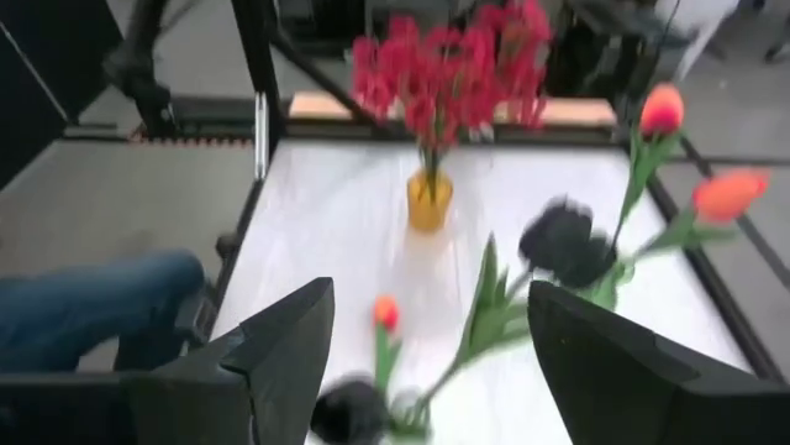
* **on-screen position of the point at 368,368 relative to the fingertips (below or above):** below
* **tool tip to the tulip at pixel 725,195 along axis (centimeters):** 18.3
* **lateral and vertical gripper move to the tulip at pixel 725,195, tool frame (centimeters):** 23.1 right, then 2.6 down
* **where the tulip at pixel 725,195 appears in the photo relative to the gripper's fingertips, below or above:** above
